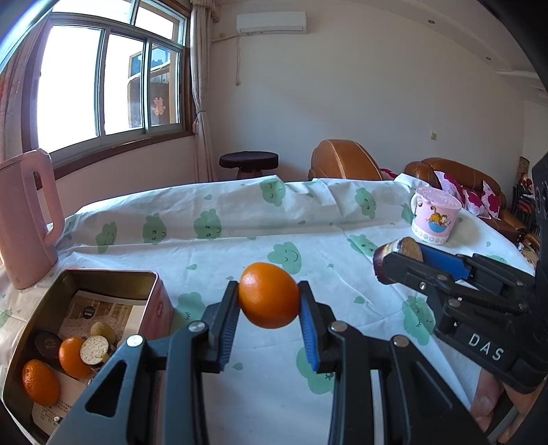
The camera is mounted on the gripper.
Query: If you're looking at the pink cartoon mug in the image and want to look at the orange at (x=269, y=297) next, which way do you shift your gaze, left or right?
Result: Left
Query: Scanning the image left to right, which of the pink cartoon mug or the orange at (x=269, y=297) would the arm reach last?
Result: The pink cartoon mug
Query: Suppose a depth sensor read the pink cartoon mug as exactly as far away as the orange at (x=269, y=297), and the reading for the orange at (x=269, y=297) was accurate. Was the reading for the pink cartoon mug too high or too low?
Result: Too low
